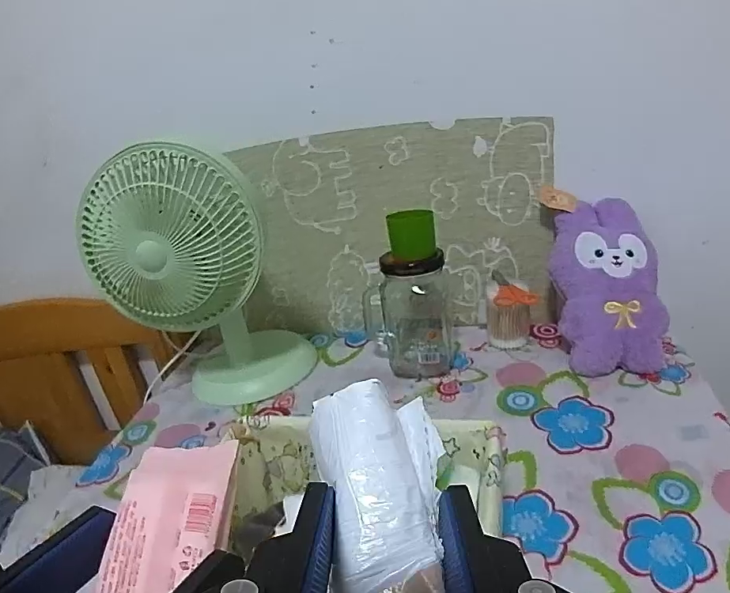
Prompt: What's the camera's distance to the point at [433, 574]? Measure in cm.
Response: 9.7 centimeters

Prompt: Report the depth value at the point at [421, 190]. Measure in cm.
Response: 62.4 centimeters

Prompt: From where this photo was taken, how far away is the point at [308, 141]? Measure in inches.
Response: 24.6 inches

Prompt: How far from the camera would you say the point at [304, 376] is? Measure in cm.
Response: 60.4 centimeters

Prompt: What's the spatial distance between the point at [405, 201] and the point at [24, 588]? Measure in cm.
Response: 59.6 centimeters

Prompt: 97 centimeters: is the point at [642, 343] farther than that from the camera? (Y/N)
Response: N

